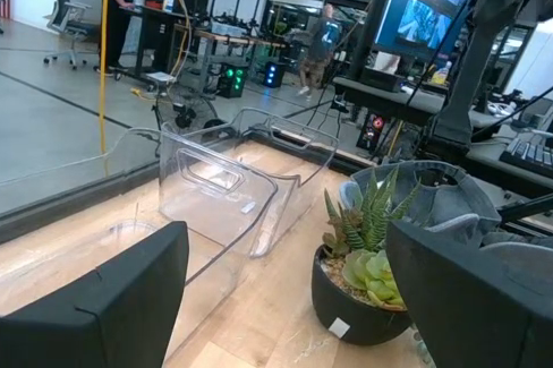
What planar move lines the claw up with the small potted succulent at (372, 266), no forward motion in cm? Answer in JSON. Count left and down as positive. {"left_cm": -9.1, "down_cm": 12.4}
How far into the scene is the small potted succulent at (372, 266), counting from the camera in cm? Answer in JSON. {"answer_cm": 30.2}
